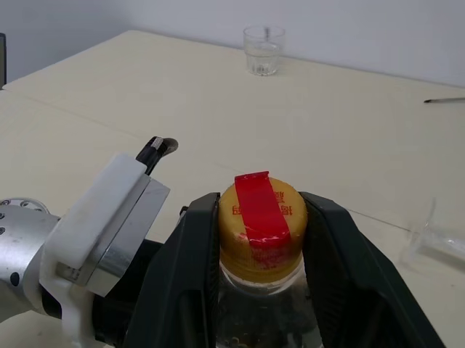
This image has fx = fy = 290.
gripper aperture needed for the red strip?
The physical width of the red strip comes out to 11 mm.

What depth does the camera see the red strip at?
The red strip has a depth from the camera of 83 mm.

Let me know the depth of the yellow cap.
Measured from the camera, the yellow cap is 77 mm away.

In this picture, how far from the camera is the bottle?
The range from the camera to the bottle is 91 mm.

